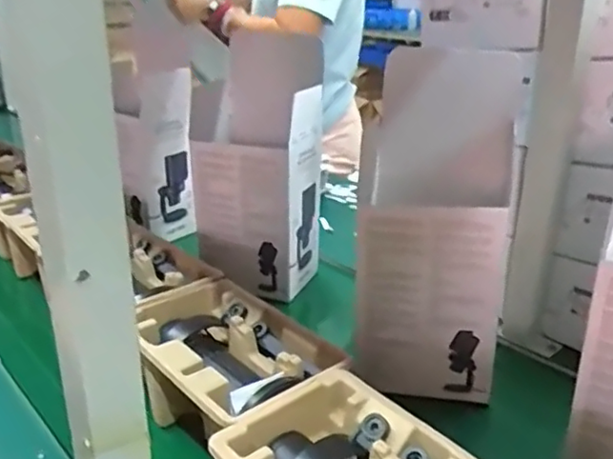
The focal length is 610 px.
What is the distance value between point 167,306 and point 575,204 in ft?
1.583

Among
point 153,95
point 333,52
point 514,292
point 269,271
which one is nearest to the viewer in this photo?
point 514,292

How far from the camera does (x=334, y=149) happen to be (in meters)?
1.526

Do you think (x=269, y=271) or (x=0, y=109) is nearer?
(x=269, y=271)

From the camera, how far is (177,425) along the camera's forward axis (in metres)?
0.642

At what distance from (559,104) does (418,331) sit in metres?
0.303

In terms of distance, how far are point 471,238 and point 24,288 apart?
2.445 ft

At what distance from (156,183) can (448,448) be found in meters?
0.735

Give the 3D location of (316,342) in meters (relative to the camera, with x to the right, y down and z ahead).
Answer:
(0.010, 0.111, 0.599)

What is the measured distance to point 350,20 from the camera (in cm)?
135.5

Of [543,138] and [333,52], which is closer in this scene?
[543,138]

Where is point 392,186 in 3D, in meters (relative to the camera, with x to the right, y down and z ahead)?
(0.096, -0.048, 0.679)

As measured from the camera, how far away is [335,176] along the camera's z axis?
137.3 cm

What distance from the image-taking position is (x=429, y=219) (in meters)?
0.601

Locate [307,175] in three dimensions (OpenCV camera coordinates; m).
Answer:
(0.001, -0.078, 0.887)

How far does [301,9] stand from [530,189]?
28.85 inches

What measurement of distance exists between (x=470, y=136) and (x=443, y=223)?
0.120 m

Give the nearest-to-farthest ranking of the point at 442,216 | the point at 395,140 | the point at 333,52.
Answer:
1. the point at 442,216
2. the point at 395,140
3. the point at 333,52

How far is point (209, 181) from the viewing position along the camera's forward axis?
0.858 meters

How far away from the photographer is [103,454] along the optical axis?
38.1 centimetres

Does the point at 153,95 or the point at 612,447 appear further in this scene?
the point at 153,95

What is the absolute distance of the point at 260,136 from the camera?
3.102 ft

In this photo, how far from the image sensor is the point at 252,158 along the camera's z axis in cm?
83.3
